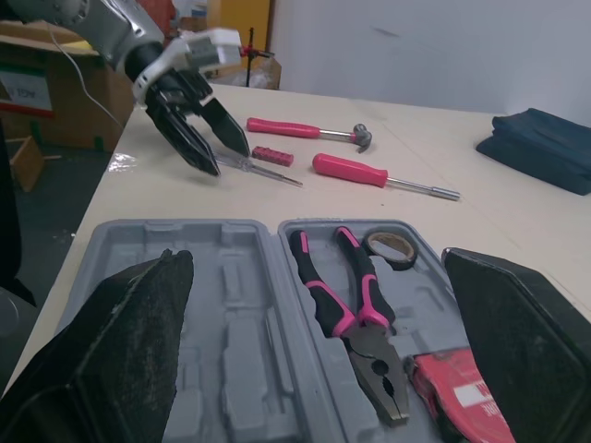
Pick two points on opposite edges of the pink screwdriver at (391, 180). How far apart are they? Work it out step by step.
Actual size ~ 17.4 cm
Endpoints: (313, 161), (459, 198)
Size in the image = sqrt((459 - 313)**2 + (198 - 161)**2) = 151 px
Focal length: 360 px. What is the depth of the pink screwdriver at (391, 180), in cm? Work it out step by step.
Distance = focal length * actual size / size in the image = 360 * 17.4 / 151 = 41.5 cm
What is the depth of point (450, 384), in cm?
18.1
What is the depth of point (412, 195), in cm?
41.4
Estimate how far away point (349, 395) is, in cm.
17.2
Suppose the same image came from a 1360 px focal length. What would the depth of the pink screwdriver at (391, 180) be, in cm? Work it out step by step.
Distance = focal length * actual size / size in the image = 1360 * 17.4 / 151 = 156.7 cm
